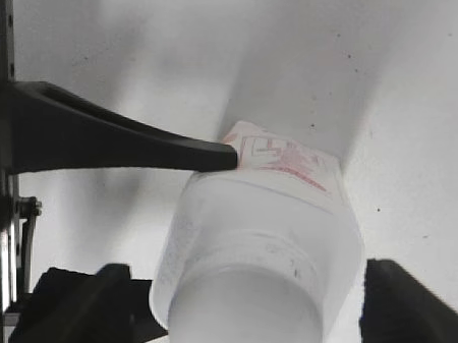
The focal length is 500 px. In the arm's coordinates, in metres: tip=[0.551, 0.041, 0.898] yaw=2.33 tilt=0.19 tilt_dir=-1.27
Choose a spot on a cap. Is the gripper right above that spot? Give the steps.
Cap: at (244, 328)
Where the gripper would land: (249, 299)
Gap right in the picture ≈ 0.000 m
Gap up in the picture ≈ -0.004 m
Picture right, in the arm's axes = (cos(yaw), sin(yaw)) = (cos(2.33), sin(2.33)) = (-0.688, 0.725)
Picture up, in the arm's axes = (-sin(yaw), cos(yaw)) = (-0.725, -0.688)
Move = gap right × picture right + gap up × picture up = 0.000 × (-0.688, 0.725) + (-0.004) × (-0.725, -0.688) = (0.003, 0.003) m
Goal = tip + move = (0.551, 0.041) + (0.003, 0.003) = (0.554, 0.044) m
Length of the move = √(0.003² + 0.003²) = 0.004 m
Lined up (within 0.02 m)? 0.004 < 0.02, so yes
